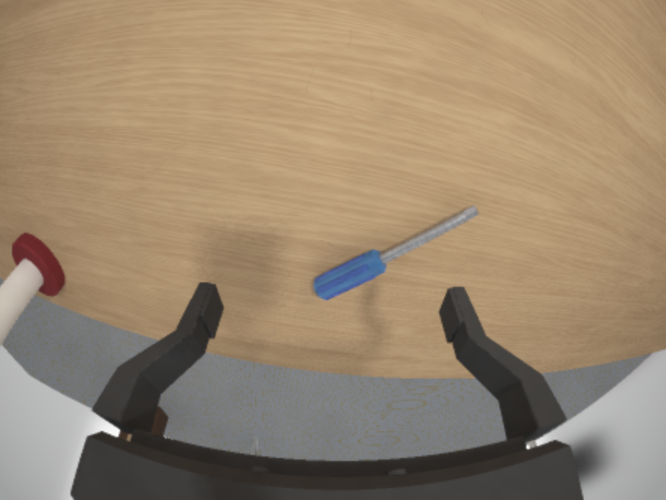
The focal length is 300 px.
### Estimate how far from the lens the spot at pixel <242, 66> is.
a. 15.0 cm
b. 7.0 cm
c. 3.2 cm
a.

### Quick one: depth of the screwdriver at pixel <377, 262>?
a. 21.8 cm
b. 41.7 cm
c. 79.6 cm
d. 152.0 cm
a.

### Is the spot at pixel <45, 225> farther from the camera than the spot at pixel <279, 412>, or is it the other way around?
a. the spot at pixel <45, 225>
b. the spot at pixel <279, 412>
b.

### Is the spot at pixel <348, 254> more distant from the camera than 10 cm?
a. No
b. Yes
b.

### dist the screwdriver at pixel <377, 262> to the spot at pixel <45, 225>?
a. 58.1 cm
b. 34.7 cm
b.

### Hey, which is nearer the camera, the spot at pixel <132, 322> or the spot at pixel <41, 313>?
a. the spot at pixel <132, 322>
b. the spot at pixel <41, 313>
a.

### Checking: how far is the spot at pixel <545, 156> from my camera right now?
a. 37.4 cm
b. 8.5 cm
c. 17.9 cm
c.

